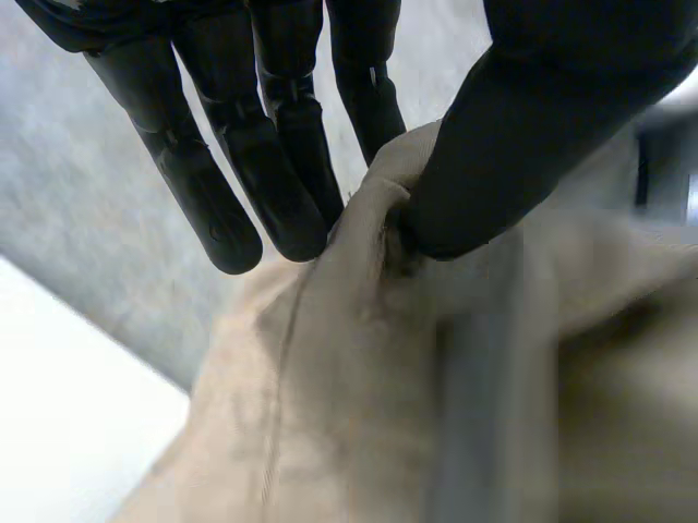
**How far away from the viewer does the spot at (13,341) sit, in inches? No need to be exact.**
Approximately 16 in.

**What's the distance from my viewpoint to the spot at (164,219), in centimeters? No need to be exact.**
I'd estimate 49 cm.

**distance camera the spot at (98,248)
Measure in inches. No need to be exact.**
Approximately 19 in.

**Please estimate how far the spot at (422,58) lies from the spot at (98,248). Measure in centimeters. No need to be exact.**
It's about 45 cm.

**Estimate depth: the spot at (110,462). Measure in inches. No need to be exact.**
It's about 16 in away.

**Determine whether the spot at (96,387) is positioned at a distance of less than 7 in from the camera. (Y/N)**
N

